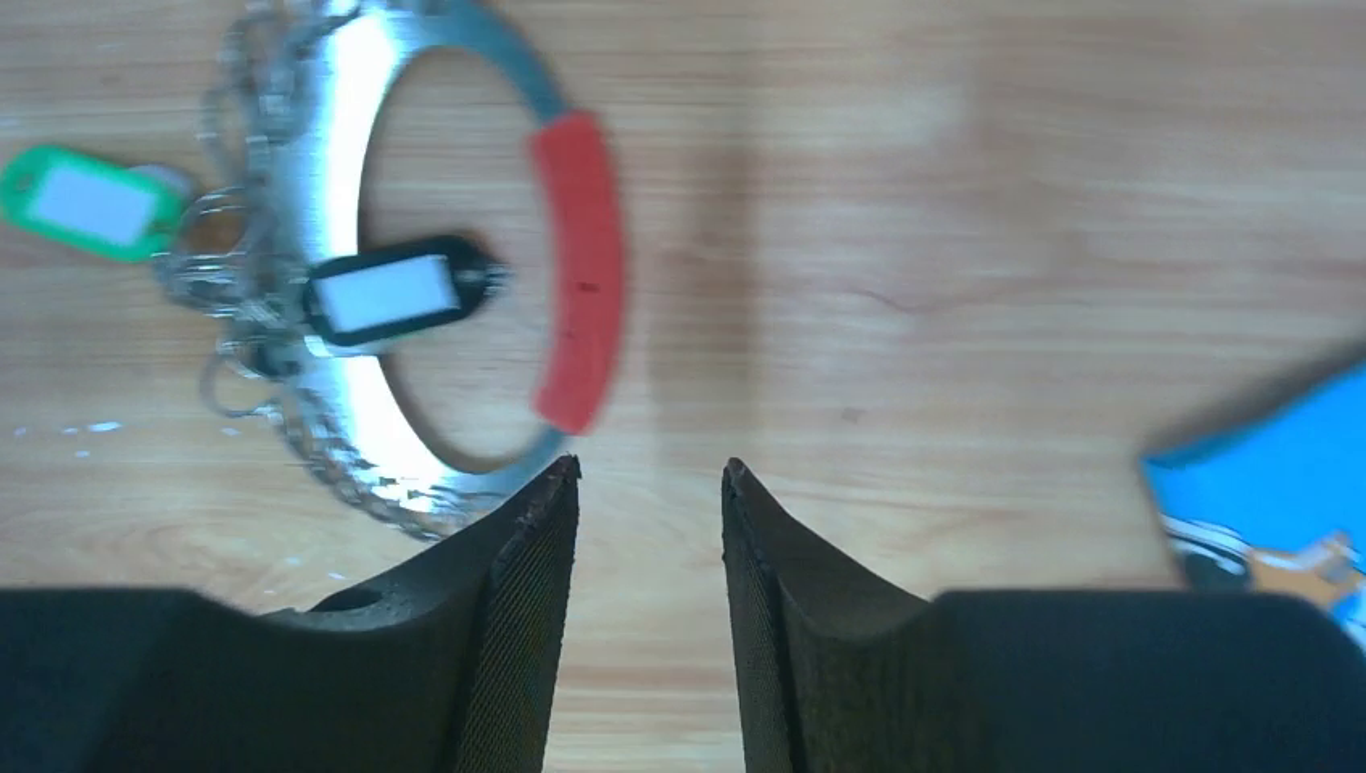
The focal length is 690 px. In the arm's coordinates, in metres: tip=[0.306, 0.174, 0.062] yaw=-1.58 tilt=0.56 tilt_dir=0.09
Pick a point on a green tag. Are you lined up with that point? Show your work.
Green tag: pixel (78, 200)
Where the gripper would land: (666, 406)
Error right in the image ≈ -0.144 m
Error up in the image ≈ 0.056 m
Image right, in the arm's axes = (cos(yaw), sin(yaw)) = (cos(-1.58), sin(-1.58)) = (-0.009, -1.000)
Image up, in the arm's axes = (-sin(yaw), cos(yaw)) = (1.000, -0.009)
Move = error right * image right + error up * image up = -0.144 * (-0.009, -1.000) + 0.056 * (1.000, -0.009) = (0.057, 0.143) m
Target = tip + move = (0.306, 0.174) + (0.057, 0.143) = (0.363, 0.317) m
Distance to move = sqrt(0.057^2 + 0.143^2) = 0.154 m
Lined up (within 0.02 m)? 0.154 >= 0.02, so no
